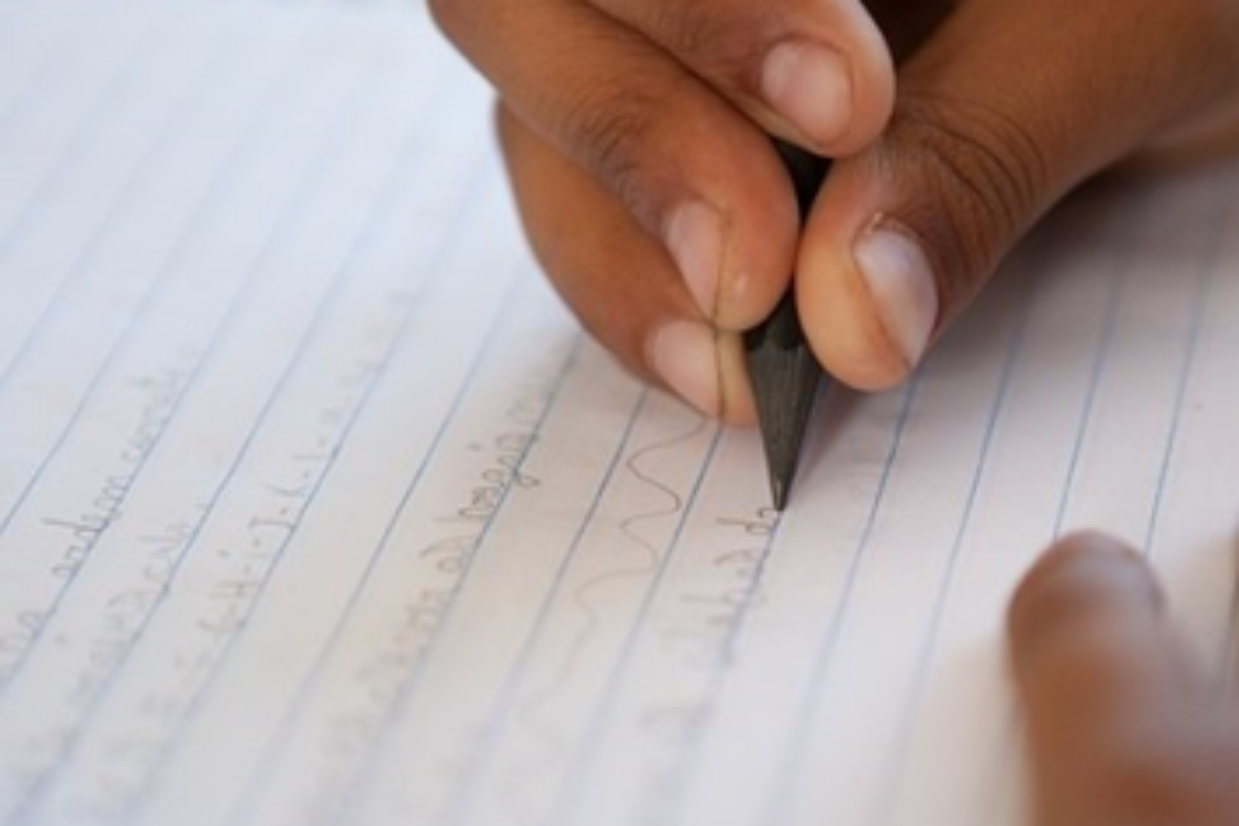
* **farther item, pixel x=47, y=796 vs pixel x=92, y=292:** Pixel x=92, y=292
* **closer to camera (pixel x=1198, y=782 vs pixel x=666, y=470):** Pixel x=1198, y=782
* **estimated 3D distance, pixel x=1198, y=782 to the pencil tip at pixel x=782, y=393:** 7 cm
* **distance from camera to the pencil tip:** 37 cm
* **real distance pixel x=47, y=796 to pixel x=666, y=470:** 7 cm
